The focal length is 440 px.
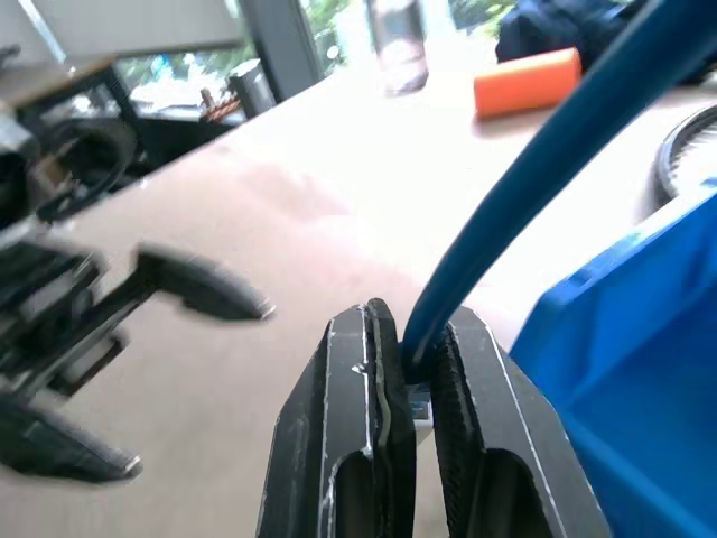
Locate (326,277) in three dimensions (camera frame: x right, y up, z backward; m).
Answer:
(-0.022, -0.007, -0.355)

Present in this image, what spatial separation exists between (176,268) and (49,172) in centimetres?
6.0

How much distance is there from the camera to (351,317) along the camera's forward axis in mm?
84

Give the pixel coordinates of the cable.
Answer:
[538,157]

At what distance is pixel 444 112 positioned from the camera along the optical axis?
0.543m

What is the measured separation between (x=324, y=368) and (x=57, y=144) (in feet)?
0.534

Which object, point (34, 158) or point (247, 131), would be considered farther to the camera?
point (247, 131)

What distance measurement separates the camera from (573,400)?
0.214 meters

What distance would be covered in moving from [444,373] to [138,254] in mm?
171

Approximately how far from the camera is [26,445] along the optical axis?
0.442 feet

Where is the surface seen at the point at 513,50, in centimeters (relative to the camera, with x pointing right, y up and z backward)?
(19.2, 26.2, -52.6)

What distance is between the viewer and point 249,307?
0.620 feet

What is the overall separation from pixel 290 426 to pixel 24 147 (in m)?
0.162

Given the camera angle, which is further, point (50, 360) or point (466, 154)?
point (466, 154)

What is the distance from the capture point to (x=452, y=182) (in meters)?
0.418

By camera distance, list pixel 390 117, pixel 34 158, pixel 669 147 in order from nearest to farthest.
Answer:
pixel 34 158
pixel 669 147
pixel 390 117

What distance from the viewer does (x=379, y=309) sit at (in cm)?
8.7

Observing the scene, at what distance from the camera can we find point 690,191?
0.658ft
